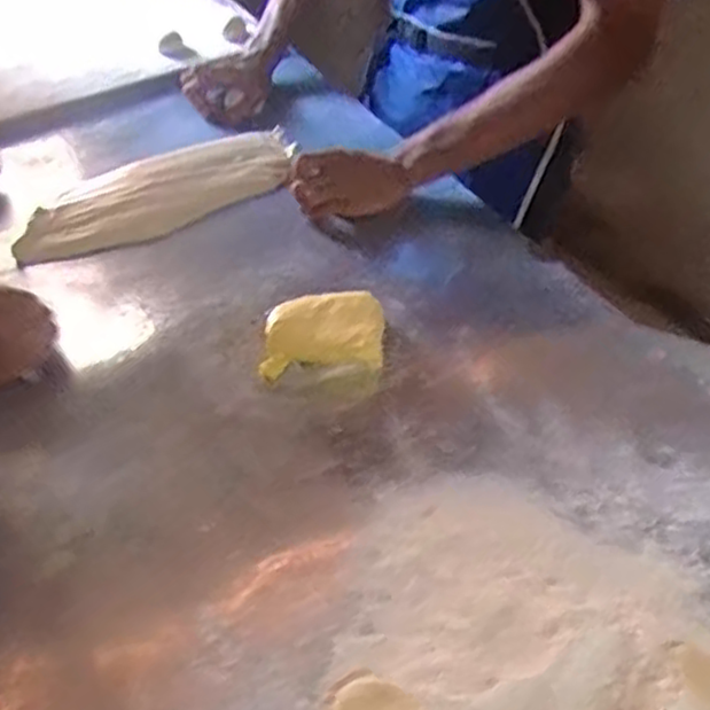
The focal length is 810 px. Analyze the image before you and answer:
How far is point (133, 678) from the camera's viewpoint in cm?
52.8

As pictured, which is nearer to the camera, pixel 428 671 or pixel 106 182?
pixel 428 671

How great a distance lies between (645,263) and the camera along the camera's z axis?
2002 mm

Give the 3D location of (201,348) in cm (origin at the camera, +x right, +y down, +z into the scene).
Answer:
(-14.4, -0.6, 75.2)

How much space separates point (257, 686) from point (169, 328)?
36.4 cm

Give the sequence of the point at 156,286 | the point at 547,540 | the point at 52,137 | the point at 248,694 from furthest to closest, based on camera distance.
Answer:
the point at 52,137
the point at 156,286
the point at 547,540
the point at 248,694

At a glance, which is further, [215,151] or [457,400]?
[215,151]

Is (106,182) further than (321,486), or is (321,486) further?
(106,182)

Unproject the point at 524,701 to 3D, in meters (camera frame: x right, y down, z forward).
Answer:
(0.106, 0.219, 0.516)

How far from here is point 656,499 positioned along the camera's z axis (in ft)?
2.129

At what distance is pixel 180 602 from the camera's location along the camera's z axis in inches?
22.58

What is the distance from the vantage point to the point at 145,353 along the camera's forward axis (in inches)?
29.66

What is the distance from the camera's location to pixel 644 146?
1.821 metres

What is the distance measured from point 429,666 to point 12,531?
32.1 cm

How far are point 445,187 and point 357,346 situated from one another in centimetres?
27.2

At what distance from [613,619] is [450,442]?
0.203 metres

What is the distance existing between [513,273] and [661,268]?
1276 mm

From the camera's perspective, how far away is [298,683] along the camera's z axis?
535 mm

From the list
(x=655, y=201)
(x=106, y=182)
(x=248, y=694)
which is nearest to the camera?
(x=248, y=694)

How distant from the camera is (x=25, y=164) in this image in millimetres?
936

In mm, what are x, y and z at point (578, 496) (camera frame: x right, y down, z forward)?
(174, 111, 653)

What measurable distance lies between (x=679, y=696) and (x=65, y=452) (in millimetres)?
484

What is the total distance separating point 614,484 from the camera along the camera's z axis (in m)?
0.659
